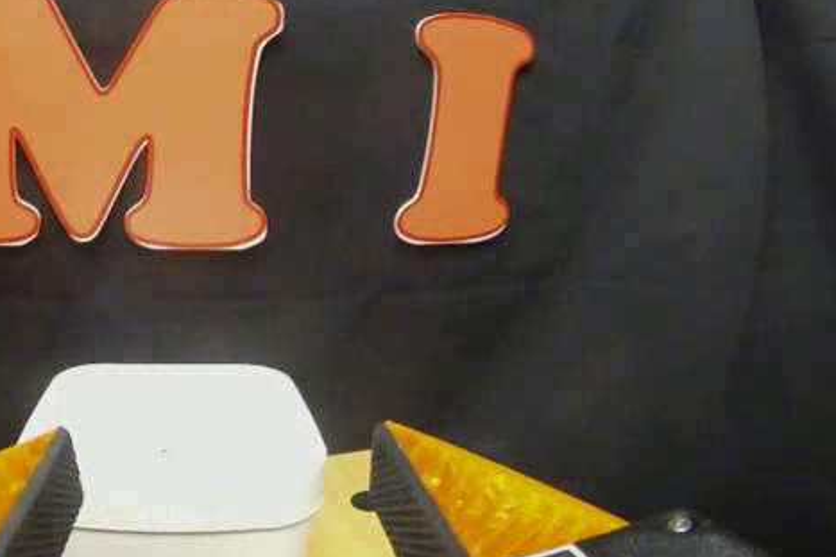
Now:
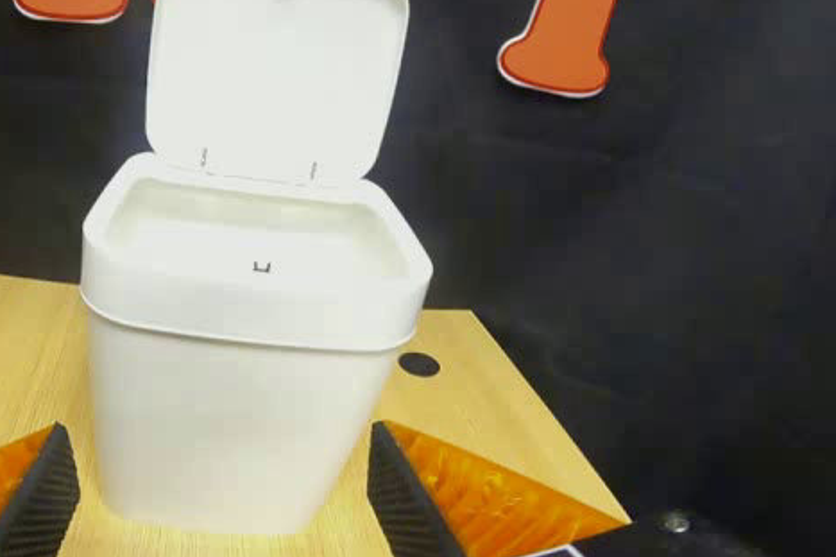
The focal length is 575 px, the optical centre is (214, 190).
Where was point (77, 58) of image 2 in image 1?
[0, 274]
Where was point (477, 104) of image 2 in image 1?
[383, 268]
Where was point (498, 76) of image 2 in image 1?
[398, 240]
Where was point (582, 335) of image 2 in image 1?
[534, 447]
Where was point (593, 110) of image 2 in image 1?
[499, 247]
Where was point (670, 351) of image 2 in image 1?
[626, 441]
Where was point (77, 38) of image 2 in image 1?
out of view
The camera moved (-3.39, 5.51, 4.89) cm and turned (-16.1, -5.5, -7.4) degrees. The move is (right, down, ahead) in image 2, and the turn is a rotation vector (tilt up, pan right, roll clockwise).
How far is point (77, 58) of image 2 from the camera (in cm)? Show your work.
Match in image 1: (0, 274)
Lens distortion: too large to triangulate
Depth by eye ≈ 55.3 cm
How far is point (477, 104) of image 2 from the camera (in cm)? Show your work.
Match in image 1: (383, 268)
Lens distortion: too large to triangulate
Depth by eye ≈ 57.3 cm
